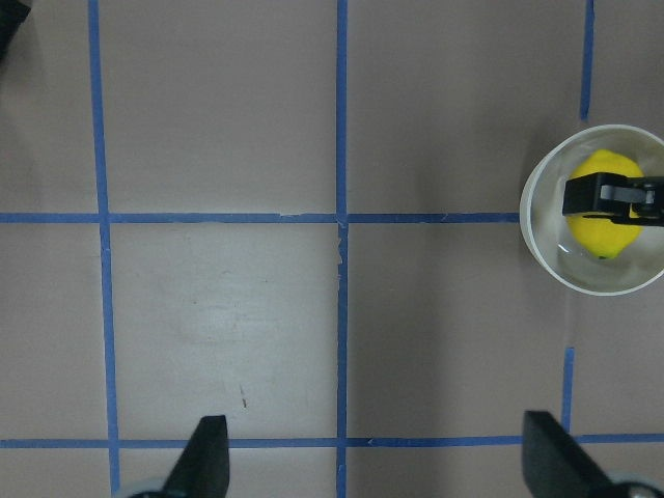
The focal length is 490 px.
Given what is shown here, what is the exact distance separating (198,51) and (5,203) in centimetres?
24.9

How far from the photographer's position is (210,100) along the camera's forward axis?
0.477 meters

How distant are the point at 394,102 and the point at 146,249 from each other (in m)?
0.292

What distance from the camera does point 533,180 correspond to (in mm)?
436

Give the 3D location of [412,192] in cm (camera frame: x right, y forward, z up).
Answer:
(7.3, 49.4, 5.6)

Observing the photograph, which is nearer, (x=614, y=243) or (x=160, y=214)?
(x=614, y=243)

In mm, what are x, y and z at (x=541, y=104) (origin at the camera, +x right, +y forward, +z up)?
(199, 482, 143)

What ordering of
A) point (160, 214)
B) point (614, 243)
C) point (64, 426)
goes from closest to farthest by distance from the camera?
1. point (614, 243)
2. point (160, 214)
3. point (64, 426)

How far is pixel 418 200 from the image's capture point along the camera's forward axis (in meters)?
0.496

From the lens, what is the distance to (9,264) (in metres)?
0.499

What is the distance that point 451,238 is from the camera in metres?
0.502

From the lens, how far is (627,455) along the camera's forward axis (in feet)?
1.780

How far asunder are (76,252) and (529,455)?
19.27 inches

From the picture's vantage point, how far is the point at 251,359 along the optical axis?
1.699 feet

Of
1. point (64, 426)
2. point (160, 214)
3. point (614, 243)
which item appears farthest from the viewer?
point (64, 426)

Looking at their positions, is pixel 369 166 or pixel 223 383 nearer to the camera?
pixel 369 166

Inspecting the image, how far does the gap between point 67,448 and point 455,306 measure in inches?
17.71

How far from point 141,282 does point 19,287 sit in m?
0.128

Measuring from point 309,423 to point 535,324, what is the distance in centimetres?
26.6

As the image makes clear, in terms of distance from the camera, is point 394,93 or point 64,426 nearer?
point 394,93

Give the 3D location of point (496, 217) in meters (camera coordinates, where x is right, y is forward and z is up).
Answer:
(0.160, 0.500, 0.031)

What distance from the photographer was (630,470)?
545mm

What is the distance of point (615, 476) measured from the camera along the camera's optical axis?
0.544m
